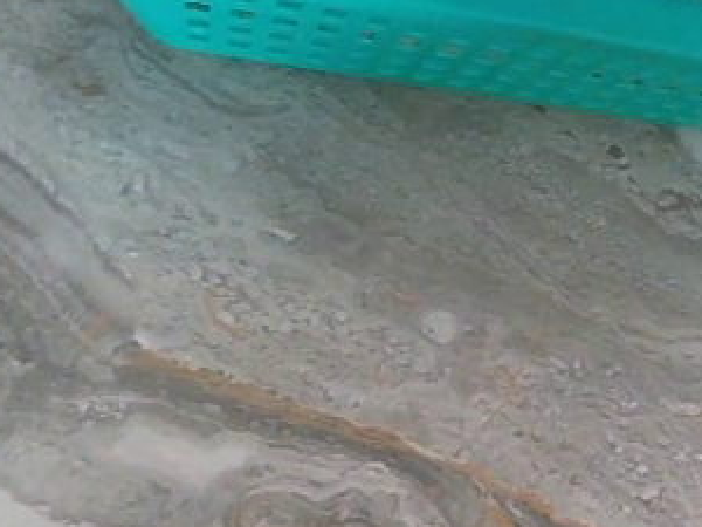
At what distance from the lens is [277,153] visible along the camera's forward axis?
278 millimetres

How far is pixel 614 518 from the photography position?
0.870 feet

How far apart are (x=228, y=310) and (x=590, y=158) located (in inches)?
4.94

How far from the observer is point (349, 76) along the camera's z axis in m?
0.281

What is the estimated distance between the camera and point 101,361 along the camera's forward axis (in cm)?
25.5

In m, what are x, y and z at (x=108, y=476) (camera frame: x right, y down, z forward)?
(-0.063, 0.056, 0.247)

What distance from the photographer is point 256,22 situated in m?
0.241

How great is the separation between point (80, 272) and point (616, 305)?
158 mm

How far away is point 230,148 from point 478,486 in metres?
0.121

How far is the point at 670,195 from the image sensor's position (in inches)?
11.66

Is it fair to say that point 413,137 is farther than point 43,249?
Yes

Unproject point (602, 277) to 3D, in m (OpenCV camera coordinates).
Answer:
(0.080, 0.004, 0.285)

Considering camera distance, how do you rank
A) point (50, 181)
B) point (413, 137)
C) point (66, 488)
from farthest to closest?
point (413, 137)
point (50, 181)
point (66, 488)

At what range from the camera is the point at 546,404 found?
27.1 centimetres

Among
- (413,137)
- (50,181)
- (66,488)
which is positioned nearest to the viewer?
(66,488)

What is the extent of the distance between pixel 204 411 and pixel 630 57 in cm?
14.5

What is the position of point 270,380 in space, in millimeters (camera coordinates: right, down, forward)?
(-22, 33, 260)

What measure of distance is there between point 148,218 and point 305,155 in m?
0.049

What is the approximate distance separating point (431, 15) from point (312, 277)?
0.106 m

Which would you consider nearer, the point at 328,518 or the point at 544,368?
the point at 328,518

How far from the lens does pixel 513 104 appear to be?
29.4 centimetres

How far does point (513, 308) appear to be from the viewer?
0.277 meters

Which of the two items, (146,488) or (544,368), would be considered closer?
(146,488)
